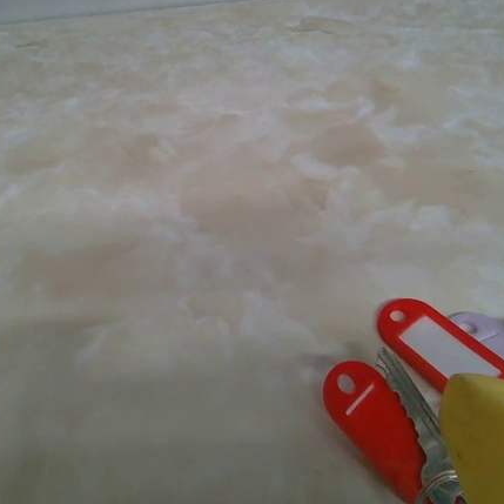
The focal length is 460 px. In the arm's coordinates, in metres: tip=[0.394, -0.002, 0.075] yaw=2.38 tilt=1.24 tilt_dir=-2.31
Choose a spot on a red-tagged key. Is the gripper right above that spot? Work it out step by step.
Red-tagged key: pixel (430, 342)
Spot straight below the gripper: (220, 488)
Error right in the picture ≈ 0.075 m
Error up in the picture ≈ 0.044 m
Picture right, in the arm's axes = (cos(yaw), sin(yaw)) = (cos(2.38), sin(2.38)) = (-0.724, 0.690)
Picture up, in the arm's axes = (-sin(yaw), cos(yaw)) = (-0.690, -0.724)
Move = error right × picture right + error up × picture up = 0.075 × (-0.724, 0.690) + 0.044 × (-0.690, -0.724) = (-0.085, 0.020) m
Goal = tip + move = (0.394, -0.002) + (-0.085, 0.020) = (0.309, 0.018) m
Length of the move = √((-0.085)² + 0.020²) = 0.087 m
Lined up (within 0.02 m)? 0.087 ≥ 0.02, so no
